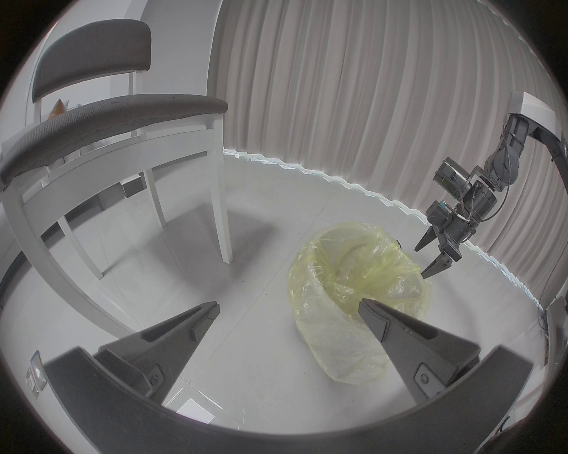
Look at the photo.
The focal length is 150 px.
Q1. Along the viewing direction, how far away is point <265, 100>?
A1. 122.7 cm

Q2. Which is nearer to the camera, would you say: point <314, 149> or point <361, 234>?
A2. point <361, 234>

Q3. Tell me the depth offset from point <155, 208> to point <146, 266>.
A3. -9.5 cm

